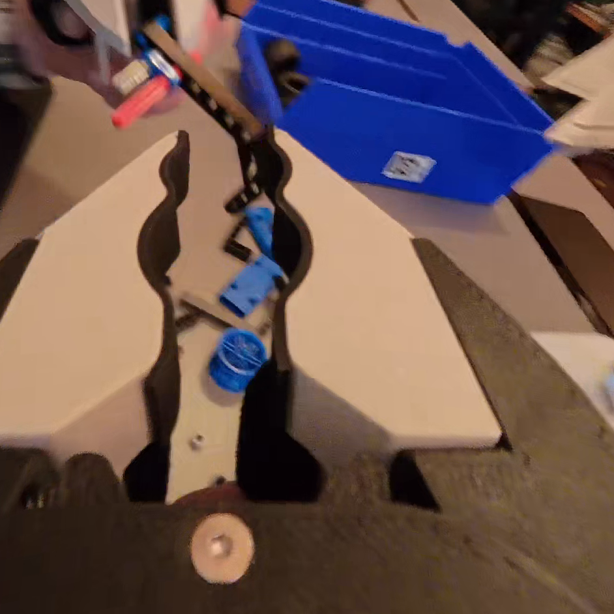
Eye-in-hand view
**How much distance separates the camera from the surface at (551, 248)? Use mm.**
598 mm

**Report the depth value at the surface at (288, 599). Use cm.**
5.4 cm

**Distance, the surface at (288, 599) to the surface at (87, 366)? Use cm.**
3.7 cm

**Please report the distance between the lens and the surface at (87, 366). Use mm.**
71 mm

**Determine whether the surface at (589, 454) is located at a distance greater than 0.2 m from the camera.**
no

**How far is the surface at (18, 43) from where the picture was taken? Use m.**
0.277 m

